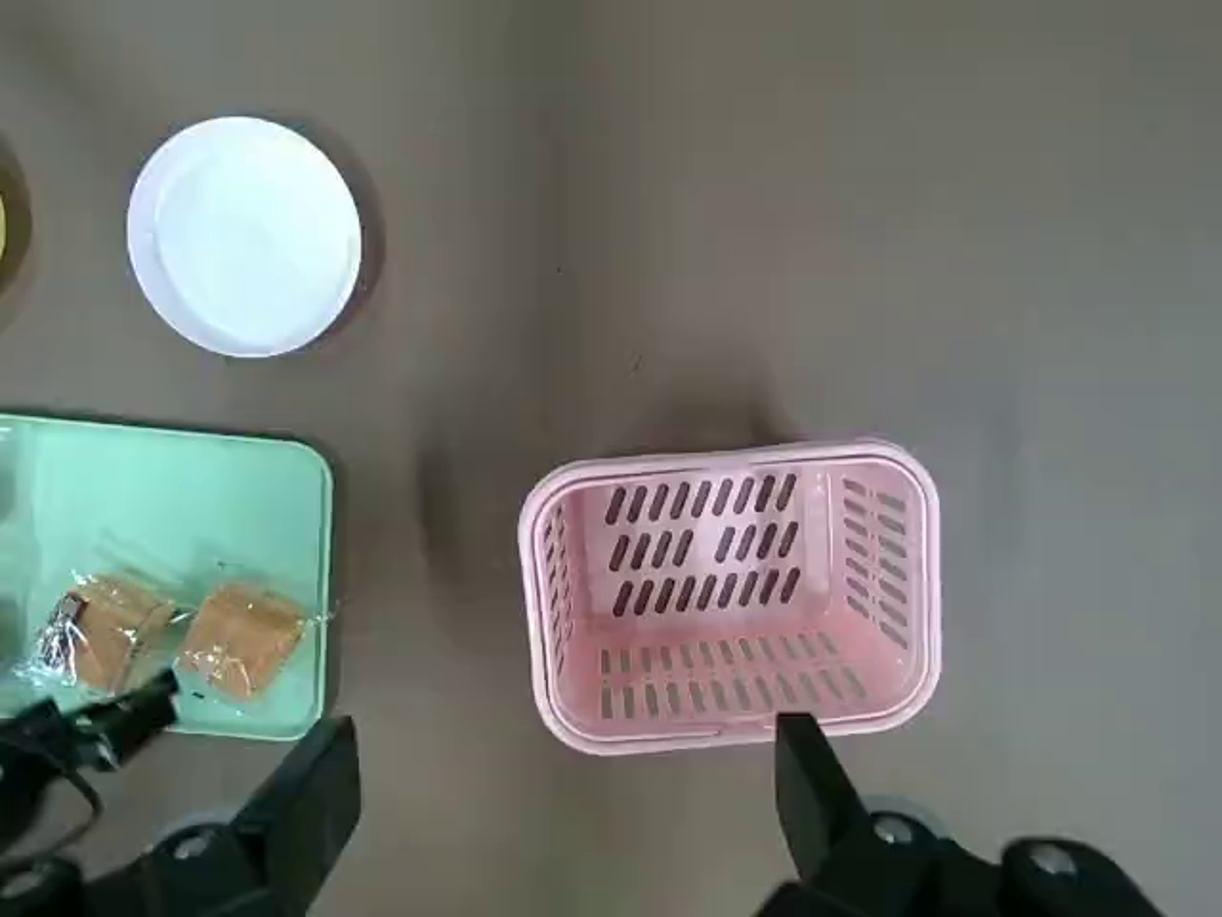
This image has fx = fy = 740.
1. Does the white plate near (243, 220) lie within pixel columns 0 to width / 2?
yes
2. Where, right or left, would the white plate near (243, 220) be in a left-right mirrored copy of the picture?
right
